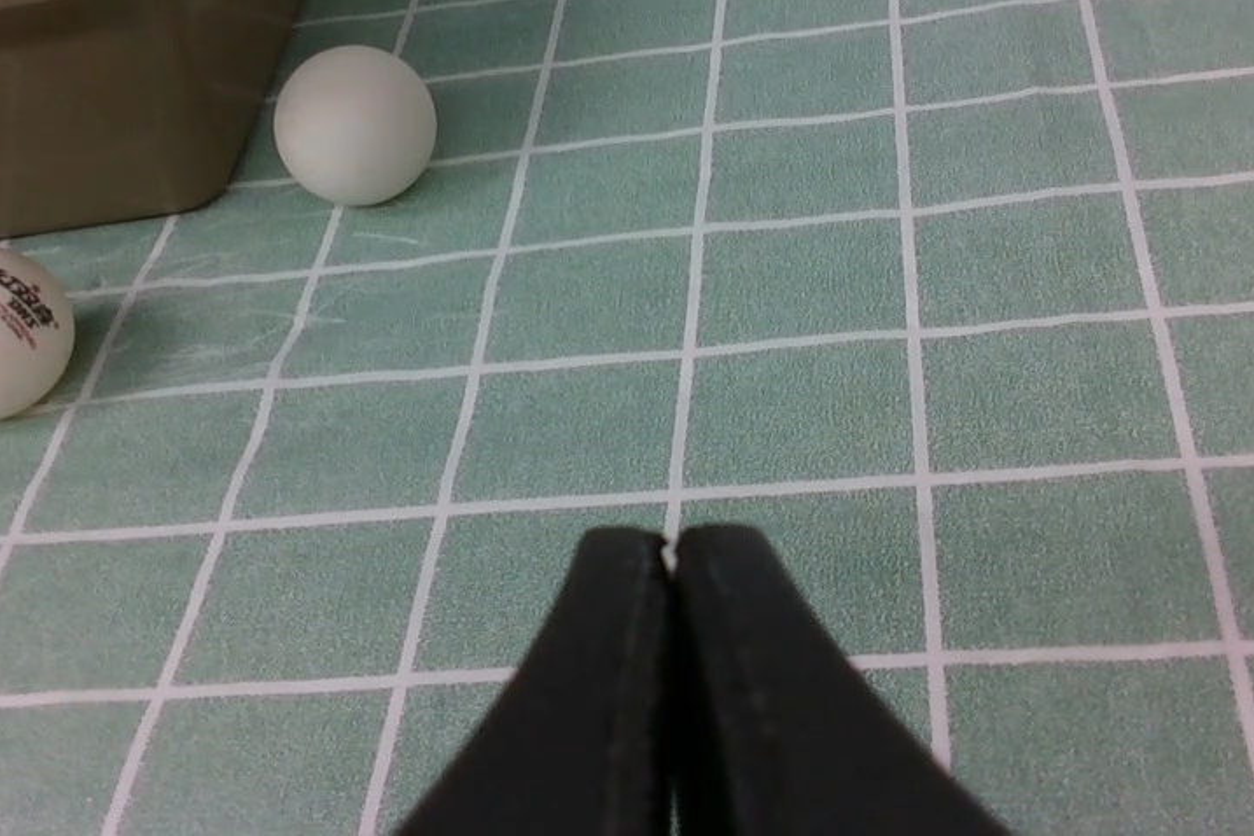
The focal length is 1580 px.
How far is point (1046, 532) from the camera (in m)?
0.278
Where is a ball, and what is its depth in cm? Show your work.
Position in the image: (355, 116)
Opposite edges: (298, 68), (412, 182)
Apparent span = √((412 − 298)² + (182 − 68)²) = 161 px
Actual span ≈ 3.9 cm
Distance = focal length × actual span ÷ apparent span = 1580 × 3.9 ÷ 161 = 38.3 cm
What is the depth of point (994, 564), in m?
0.275
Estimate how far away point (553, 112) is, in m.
0.415
